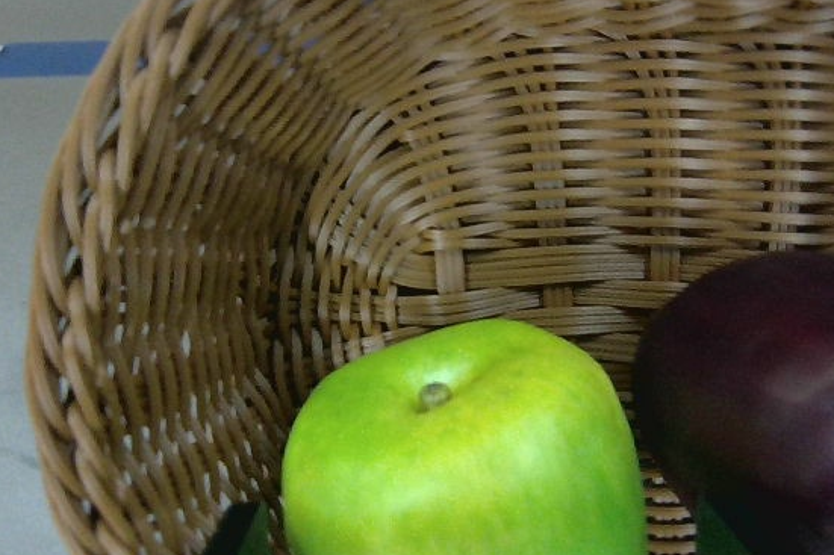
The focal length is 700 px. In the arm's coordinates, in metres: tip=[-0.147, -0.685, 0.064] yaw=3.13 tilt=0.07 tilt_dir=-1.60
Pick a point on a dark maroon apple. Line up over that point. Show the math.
Dark maroon apple: at (771, 368)
Spot straight below the gripper: (477, 514)
Error right in the picture ~ 0.059 m
Error up in the picture ~ 0.035 m
Picture right, in the arm's axes = (cos(yaw), sin(yaw)) = (cos(3.13), sin(3.13)) = (-1.000, 0.012)
Picture up, in the arm's axes = (-sin(yaw), cos(yaw)) = (-0.012, -1.000)
Move = error right * picture right + error up * picture up = 0.059 * (-1.000, 0.012) + 0.035 * (-0.012, -1.000) = (-0.059, -0.034) m
New position = tip + move = (-0.147, -0.685) + (-0.059, -0.034) = (-0.206, -0.719) m
Distance to move = sqrt((-0.059)**2 + (-0.034)**2) = 0.068 m
Already lined up (within 0.02 m)? 0.068 >= 0.02, so no
